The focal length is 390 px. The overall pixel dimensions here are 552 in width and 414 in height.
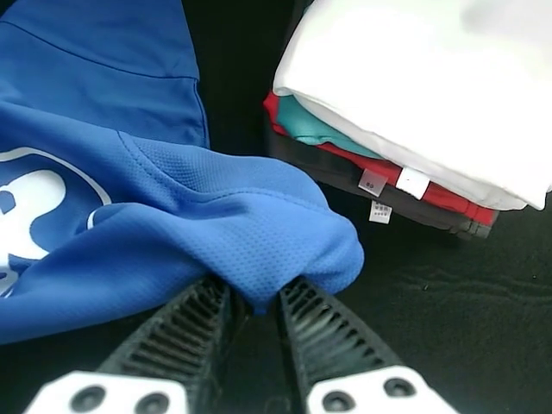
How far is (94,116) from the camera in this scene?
9.58 inches

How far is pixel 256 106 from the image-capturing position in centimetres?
27.9

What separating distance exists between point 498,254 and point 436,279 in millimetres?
56

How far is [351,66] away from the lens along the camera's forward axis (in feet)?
0.683

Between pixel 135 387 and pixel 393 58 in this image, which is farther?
pixel 393 58

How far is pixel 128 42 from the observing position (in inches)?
10.63

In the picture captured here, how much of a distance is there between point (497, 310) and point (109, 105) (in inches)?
11.81

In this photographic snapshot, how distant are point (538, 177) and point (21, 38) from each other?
309mm

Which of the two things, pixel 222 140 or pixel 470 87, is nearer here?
pixel 470 87

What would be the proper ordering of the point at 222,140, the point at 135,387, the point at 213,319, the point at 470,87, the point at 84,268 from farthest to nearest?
the point at 222,140, the point at 470,87, the point at 84,268, the point at 213,319, the point at 135,387

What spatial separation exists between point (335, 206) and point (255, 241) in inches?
6.37

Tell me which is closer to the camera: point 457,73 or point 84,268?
point 84,268

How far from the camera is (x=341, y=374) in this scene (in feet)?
0.274

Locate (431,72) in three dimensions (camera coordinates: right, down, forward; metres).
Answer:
(0.084, -0.067, 0.207)

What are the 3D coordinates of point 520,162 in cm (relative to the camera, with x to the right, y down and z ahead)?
(11.9, -1.8, 18.8)

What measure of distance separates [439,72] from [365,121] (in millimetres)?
49

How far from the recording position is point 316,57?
20.9 centimetres

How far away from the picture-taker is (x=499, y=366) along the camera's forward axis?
0.892 feet

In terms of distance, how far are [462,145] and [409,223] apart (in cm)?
9.8

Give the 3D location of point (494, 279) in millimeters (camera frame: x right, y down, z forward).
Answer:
(162, 58, 286)

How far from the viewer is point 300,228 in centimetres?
12.7

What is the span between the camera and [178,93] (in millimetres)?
267

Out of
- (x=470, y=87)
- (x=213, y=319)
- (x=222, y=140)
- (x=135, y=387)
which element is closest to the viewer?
(x=135, y=387)
